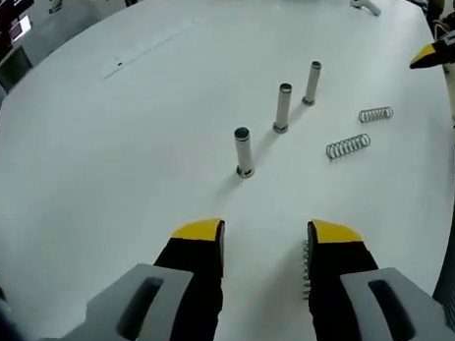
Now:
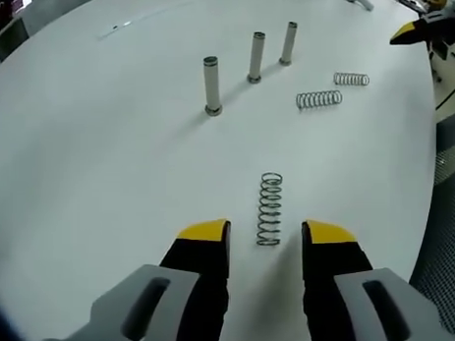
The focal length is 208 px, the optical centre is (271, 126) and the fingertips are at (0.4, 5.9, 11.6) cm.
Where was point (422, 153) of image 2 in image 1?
[441, 178]
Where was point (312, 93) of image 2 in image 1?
[341, 142]
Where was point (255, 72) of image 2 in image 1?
[282, 122]
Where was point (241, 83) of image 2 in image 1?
[268, 133]
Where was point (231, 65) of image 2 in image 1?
[248, 99]
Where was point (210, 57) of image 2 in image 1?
[241, 129]
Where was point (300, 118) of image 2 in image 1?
[330, 166]
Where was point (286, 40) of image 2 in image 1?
[309, 82]
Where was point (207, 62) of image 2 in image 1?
[239, 137]
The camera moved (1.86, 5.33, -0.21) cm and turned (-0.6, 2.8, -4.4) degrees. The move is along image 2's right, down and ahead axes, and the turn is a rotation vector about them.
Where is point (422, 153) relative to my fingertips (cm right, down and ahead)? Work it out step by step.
Match in image 1: (441, 178)
Lens distortion: too large to triangulate
Depth by eye ~ 20.0 cm
Right of the camera ~ 18.2 cm
Down from the camera ~ 3.3 cm
From the fingertips = (right, down, depth) - fingertips = (18.2, 3.3, 20.0) - (0.4, 5.9, 11.6) = (17.8, -2.6, 8.4) cm
Would the fingertips close on that exact spot? no
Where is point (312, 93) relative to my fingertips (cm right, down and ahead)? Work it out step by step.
Match in image 1: (341, 142)
Lens distortion: small
With the camera's turn undone = (341, 142) rotated by (0.6, -2.8, 4.4) degrees = (328, 144)
Shift in y = 144 - 93 = 51 px
Pixels from centre = 144 - 126 = 18 px
Depth = (focal length * move down - pixels from centre * move ahead) / shift = (208 * 5.33 - 18 * (-0.21)) / 51 = (1108.64 - (-3.78)) / 51 = 1112.42 / 51 = 21.8 cm
Right of the camera = (x - centre x) * depth / focal length = (312 - 271) * 21.8 / 208 = 4.3 cm
Down from the camera = (y - centre y) * depth / focal length = (93 - 126) * 21.8 / 208 = -3.5 cm
From the fingertips = (right, down, depth) - fingertips = (4.3, -3.5, 21.8) - (0.4, 5.9, 11.6) = (3.9, -9.4, 10.2) cm
Would the fingertips close on that exact spot? no
